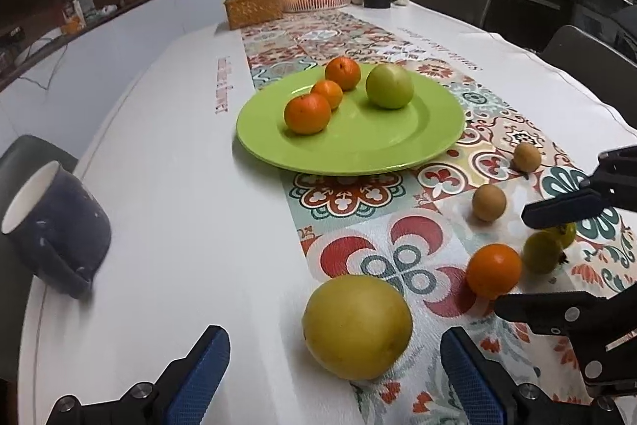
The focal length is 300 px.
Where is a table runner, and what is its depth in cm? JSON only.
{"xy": [404, 228], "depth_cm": 19.9}
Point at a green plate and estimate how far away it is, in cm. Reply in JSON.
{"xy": [363, 140], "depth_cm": 25.2}
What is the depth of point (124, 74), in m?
1.262
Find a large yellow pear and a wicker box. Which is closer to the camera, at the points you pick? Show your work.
Large yellow pear: at (355, 319), depth ≈ 11.8 cm
Wicker box: at (257, 7), depth ≈ 62.5 cm
Depths: 11.8 < 62.5
Closer: large yellow pear
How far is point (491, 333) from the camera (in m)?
0.152
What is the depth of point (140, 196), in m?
0.249
